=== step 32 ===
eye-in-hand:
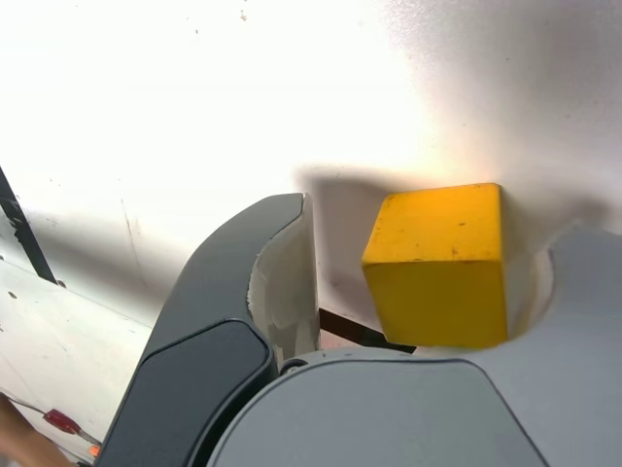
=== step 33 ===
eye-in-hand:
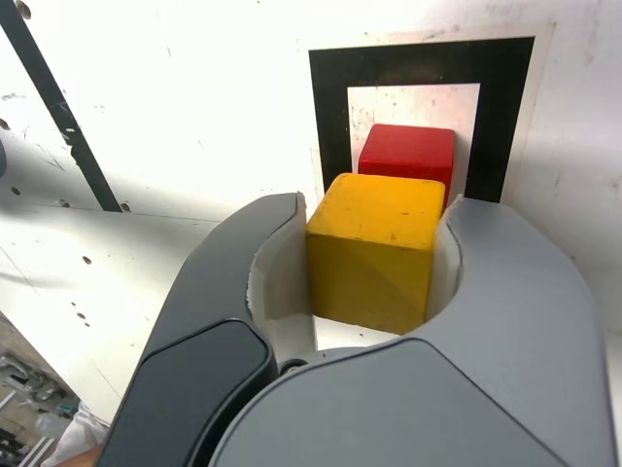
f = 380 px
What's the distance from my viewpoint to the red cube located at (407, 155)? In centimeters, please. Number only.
16.9

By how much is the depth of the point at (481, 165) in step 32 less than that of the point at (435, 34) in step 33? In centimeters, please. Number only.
3.6

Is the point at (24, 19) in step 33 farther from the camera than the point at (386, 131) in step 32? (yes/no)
Yes

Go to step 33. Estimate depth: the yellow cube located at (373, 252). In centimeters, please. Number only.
10.9

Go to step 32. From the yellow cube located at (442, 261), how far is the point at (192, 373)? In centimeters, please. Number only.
7.2

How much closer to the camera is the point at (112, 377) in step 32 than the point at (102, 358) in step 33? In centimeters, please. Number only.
8.3

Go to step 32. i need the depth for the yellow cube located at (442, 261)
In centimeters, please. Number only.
10.5

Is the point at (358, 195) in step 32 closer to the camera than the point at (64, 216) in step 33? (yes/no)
Yes

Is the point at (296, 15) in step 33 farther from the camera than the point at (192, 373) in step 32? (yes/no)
Yes

